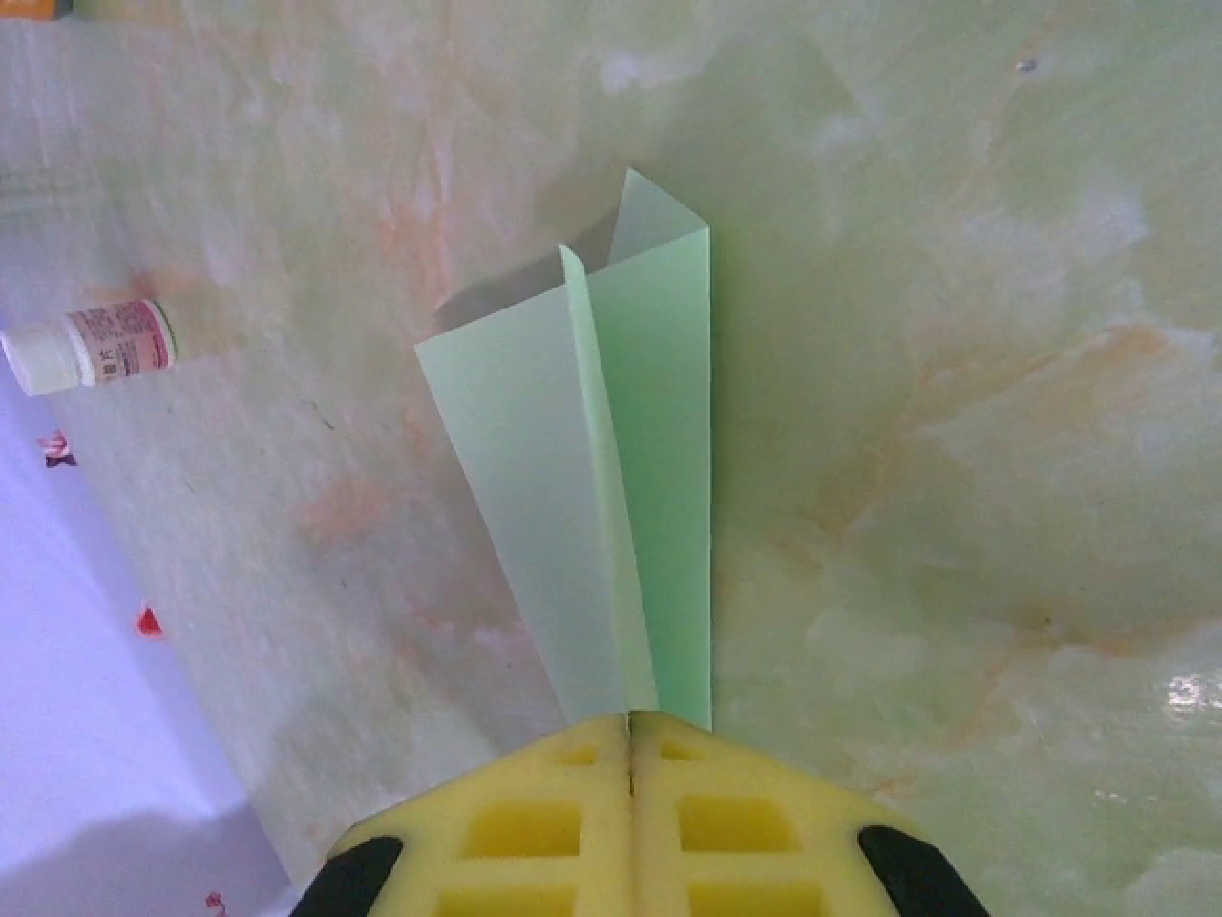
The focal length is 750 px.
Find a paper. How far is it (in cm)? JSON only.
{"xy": [569, 392], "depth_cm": 13.7}
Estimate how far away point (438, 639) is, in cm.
22.3
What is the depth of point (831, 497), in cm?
10.8
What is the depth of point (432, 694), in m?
0.242
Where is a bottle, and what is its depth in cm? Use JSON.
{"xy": [111, 342], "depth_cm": 28.3}
